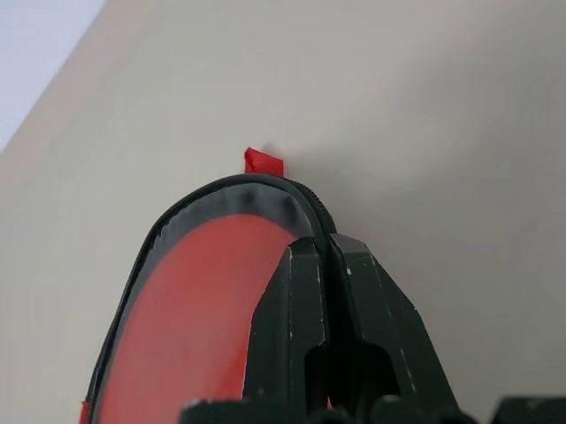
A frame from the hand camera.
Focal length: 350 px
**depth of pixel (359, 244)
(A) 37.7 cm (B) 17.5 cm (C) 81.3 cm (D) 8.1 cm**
(D) 8.1 cm

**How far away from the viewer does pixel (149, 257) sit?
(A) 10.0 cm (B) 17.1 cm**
(B) 17.1 cm

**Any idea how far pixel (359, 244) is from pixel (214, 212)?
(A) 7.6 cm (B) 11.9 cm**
(A) 7.6 cm

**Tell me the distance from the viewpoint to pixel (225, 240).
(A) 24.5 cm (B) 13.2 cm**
(B) 13.2 cm

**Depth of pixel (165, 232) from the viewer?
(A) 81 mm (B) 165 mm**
(B) 165 mm

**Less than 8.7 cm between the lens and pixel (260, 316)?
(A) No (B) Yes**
(B) Yes

